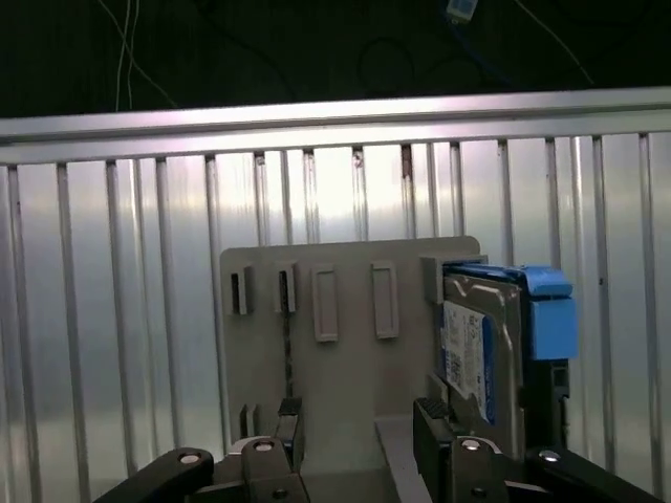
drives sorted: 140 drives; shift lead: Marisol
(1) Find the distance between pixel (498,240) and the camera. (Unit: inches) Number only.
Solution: 13.4
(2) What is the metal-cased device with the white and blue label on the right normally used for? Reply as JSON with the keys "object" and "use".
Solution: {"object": "hard drive", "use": "storing computer data"}
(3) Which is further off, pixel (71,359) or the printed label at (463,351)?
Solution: pixel (71,359)
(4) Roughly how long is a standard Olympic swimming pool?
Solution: 50 metres
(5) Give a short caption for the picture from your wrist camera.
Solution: Gripper facing a grey rack holding a drive
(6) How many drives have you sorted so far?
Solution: 140 drives
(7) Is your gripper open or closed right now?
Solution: Open
